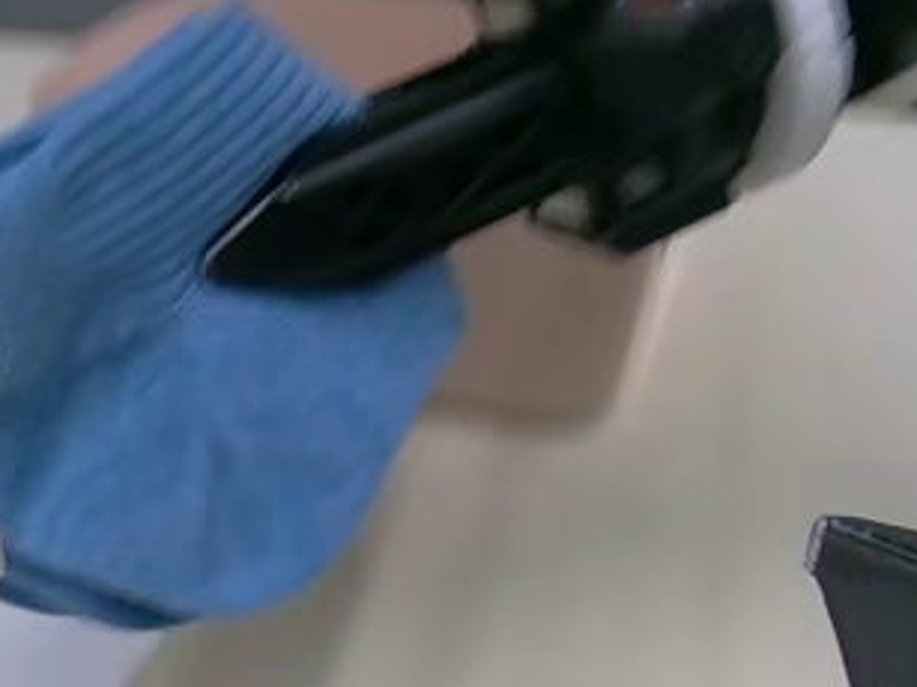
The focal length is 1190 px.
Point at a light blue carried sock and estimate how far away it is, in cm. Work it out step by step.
Pixel: (171, 440)
Edge pixels: (9, 139), (280, 599)
Span in the image = √((280 − 9)² + (599 − 139)²) = 534 px
Physical span ≈ 9.1 cm
Distance from the camera = focal length × physical span / span in the image = 1190 × 9.1 / 534 = 20.3 cm
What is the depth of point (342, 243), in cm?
21.8
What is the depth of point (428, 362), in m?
0.231
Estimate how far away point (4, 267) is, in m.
0.186
